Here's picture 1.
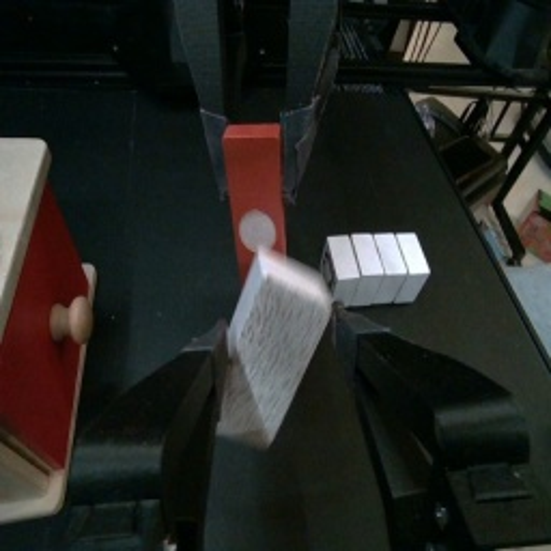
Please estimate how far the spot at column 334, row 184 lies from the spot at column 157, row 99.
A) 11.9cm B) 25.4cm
B) 25.4cm
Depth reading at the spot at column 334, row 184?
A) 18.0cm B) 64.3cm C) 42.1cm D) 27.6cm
C) 42.1cm
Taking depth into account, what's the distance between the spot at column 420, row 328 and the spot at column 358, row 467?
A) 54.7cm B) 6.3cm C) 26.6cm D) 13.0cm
D) 13.0cm
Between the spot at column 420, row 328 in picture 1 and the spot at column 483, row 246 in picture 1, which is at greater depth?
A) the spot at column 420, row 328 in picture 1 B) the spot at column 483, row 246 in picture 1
B) the spot at column 483, row 246 in picture 1
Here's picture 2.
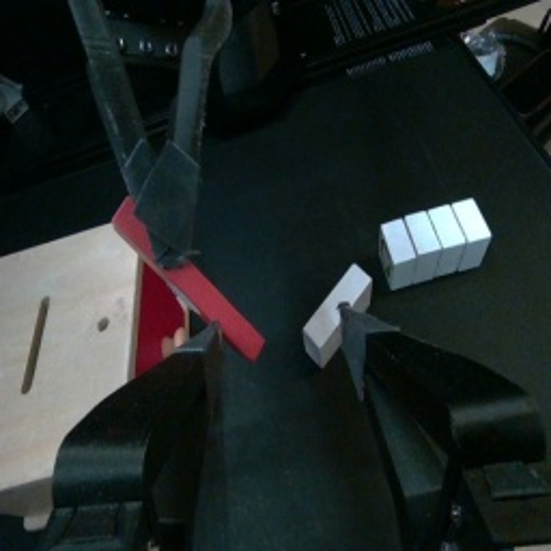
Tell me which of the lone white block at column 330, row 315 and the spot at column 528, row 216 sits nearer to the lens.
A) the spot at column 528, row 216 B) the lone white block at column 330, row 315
B) the lone white block at column 330, row 315
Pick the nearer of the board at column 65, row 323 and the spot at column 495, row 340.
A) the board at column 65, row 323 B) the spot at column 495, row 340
A) the board at column 65, row 323
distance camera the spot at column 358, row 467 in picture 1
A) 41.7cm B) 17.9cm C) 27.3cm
C) 27.3cm
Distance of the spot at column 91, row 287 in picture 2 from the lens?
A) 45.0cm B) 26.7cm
B) 26.7cm
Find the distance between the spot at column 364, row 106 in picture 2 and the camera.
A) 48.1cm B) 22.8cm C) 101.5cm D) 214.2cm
A) 48.1cm
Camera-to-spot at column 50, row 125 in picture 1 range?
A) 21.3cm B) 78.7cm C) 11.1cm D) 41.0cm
D) 41.0cm
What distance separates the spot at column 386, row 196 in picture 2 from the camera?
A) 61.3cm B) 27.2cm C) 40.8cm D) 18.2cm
C) 40.8cm
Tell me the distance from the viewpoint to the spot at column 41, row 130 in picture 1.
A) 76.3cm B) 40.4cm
B) 40.4cm
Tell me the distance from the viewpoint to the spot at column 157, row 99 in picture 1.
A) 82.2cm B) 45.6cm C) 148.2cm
B) 45.6cm
